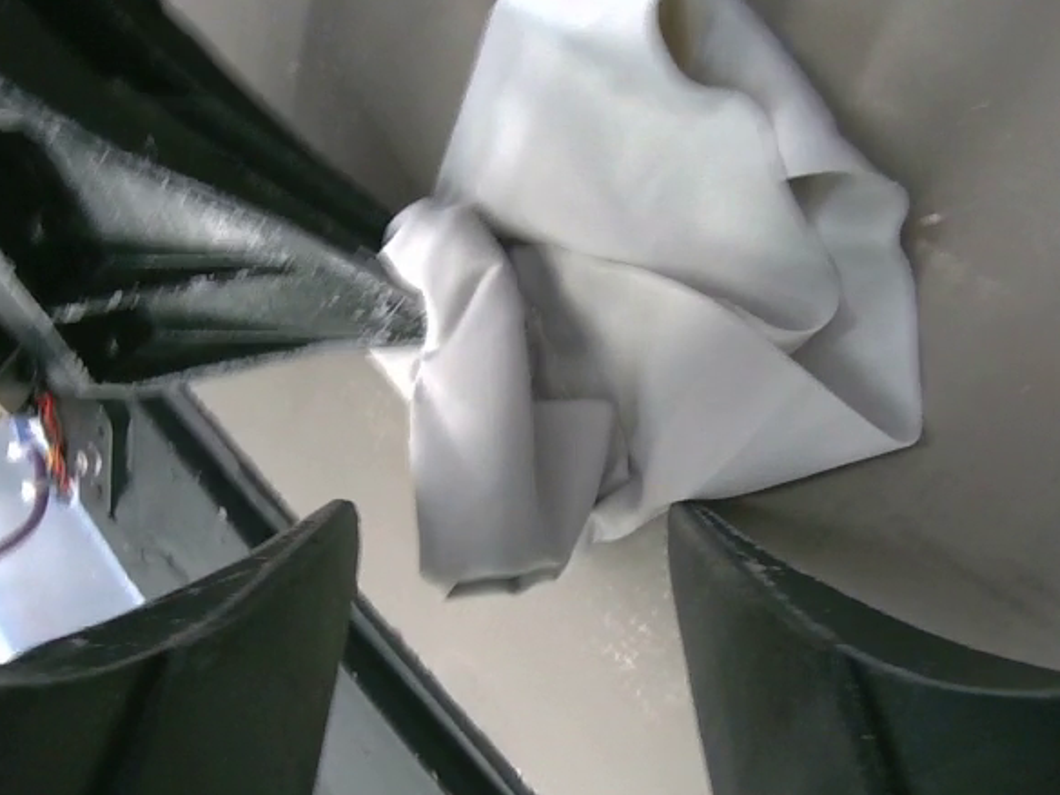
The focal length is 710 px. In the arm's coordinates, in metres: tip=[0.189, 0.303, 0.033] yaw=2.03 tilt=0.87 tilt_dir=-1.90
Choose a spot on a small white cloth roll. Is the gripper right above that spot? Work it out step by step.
Small white cloth roll: at (654, 262)
Spot straight below the gripper: (513, 514)
Error right in the picture ≈ 0.020 m
Error up in the picture ≈ 0.052 m
Picture right, in the arm's axes = (cos(yaw), sin(yaw)) = (cos(2.03), sin(2.03)) = (-0.443, 0.896)
Picture up, in the arm's axes = (-sin(yaw), cos(yaw)) = (-0.896, -0.443)
Move = error right × picture right + error up × picture up = 0.020 × (-0.443, 0.896) + 0.052 × (-0.896, -0.443) = (-0.055, -0.005) m
New position = tip + move = (0.189, 0.303) + (-0.055, -0.005) = (0.134, 0.298) m
Distance to move = √((-0.055)² + (-0.005)²) = 0.055 m
Lined up (within 0.02 m)? 0.055 ≥ 0.02, so no
